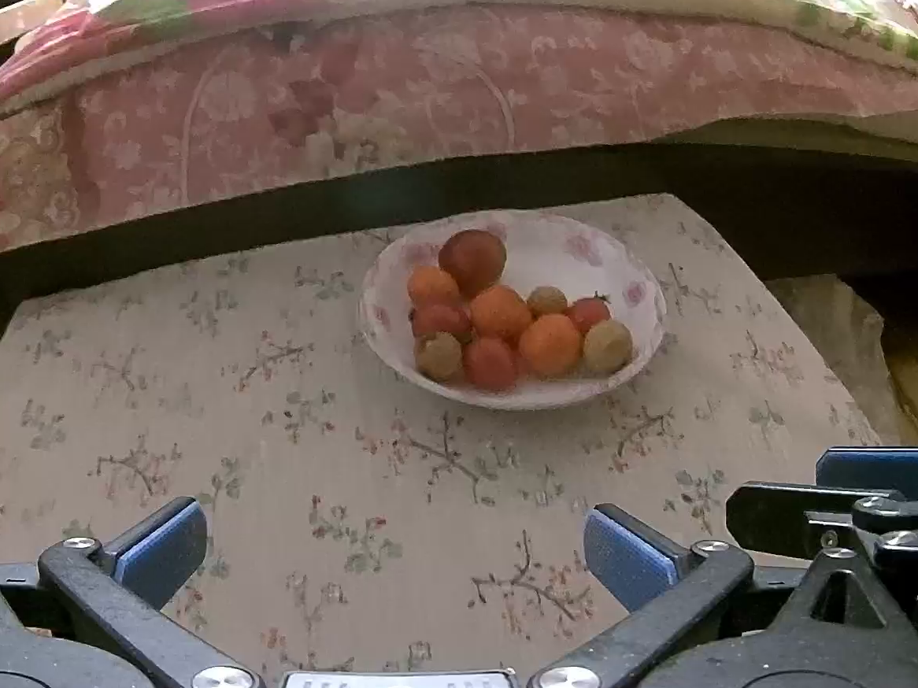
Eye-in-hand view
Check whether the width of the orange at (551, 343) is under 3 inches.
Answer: yes
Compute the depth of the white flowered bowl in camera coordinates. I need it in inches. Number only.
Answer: 15.4
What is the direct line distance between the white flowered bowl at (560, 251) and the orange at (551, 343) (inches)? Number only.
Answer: 4.4
